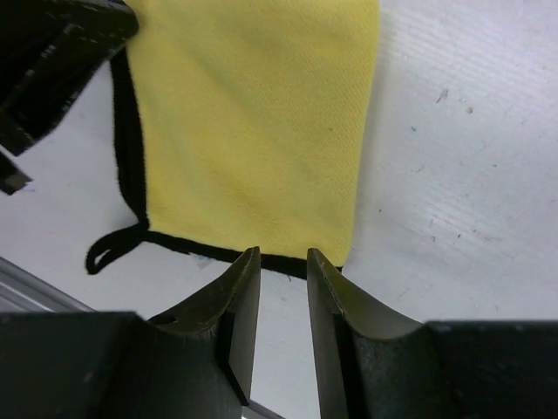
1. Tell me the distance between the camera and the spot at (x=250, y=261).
Approx. 12cm
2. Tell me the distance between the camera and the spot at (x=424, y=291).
Approx. 21cm
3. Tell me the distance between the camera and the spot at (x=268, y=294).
Approx. 24cm
